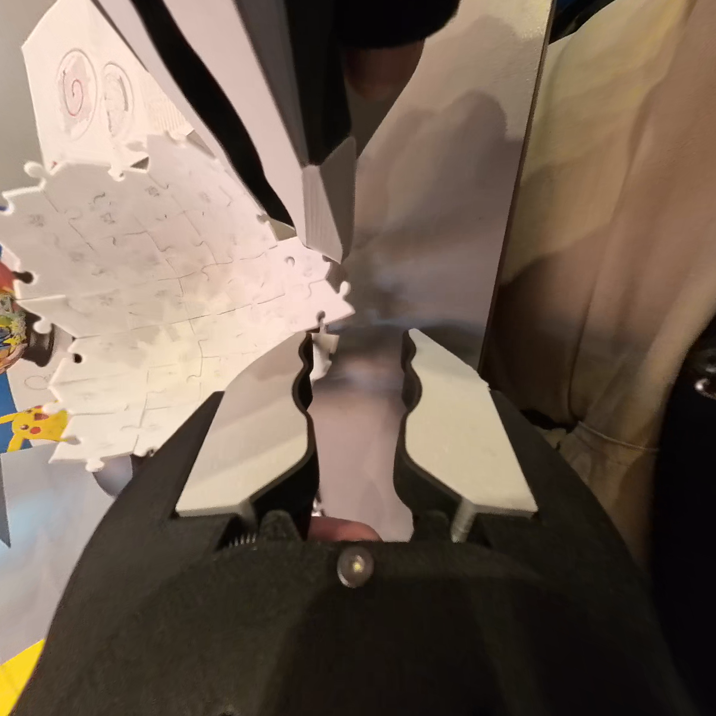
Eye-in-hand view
range to pixel (x=242, y=418): 8.2cm.
depth of pixel (x=455, y=239): 13.2cm.
est. distance pixel (x=79, y=9) to pixel (x=708, y=495): 45.6cm.
pixel (x=708, y=495) z distance from camera: 9.1cm.
farther target (pixel (x=79, y=9), pixel (x=446, y=619)): Pixel (x=79, y=9).
